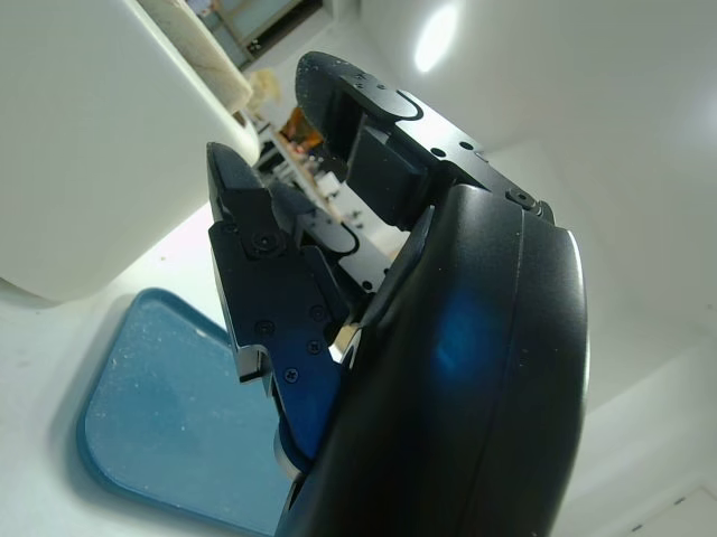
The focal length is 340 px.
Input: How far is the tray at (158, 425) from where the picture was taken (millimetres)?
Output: About 230 mm.
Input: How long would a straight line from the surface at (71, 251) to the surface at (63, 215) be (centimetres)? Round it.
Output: About 2 cm.
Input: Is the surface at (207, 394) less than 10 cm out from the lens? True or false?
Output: False.
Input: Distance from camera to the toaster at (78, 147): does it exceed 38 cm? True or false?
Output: False.
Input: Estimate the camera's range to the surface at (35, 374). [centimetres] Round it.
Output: About 18 cm.
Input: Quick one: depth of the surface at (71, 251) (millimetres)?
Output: About 189 mm.
